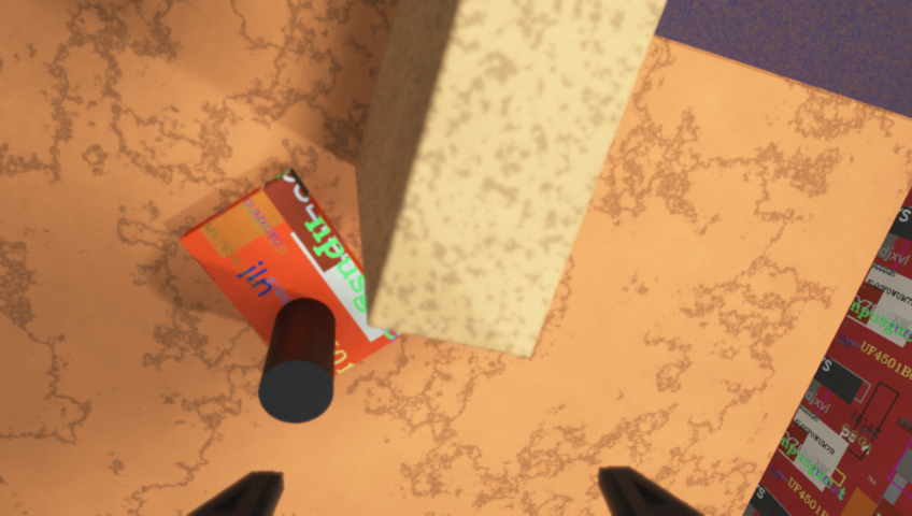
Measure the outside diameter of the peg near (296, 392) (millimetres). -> about 31 millimetres
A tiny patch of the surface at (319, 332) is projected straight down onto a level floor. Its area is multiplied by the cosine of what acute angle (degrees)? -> about 90 deg
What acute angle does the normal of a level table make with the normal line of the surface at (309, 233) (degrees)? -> about 0 deg
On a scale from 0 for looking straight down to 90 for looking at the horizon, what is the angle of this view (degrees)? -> about 23 deg
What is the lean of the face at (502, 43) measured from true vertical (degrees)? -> about 90 deg
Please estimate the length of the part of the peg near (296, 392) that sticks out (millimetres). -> about 63 millimetres
